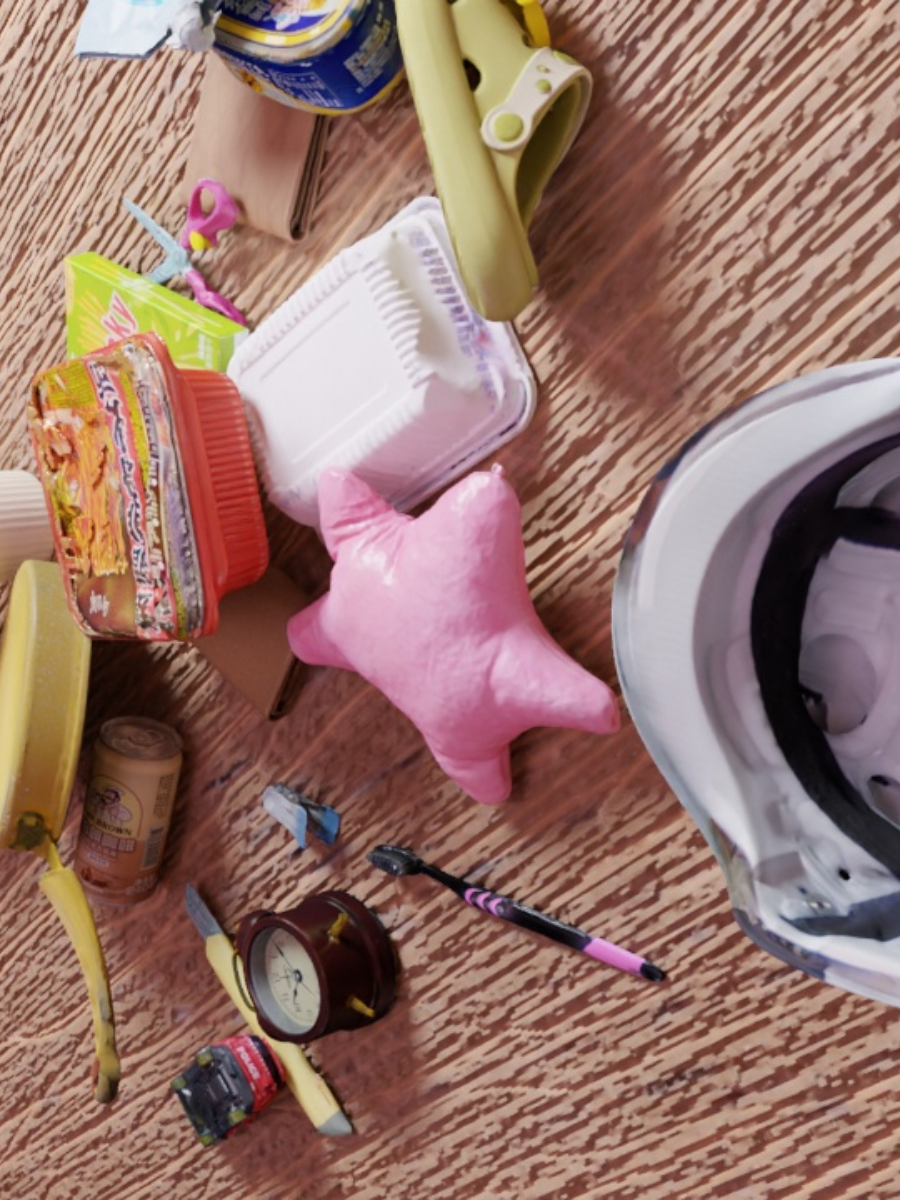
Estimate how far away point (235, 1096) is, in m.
0.953
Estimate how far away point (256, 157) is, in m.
0.858
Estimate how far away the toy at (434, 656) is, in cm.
76.4
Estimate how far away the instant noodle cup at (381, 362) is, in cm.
81.1
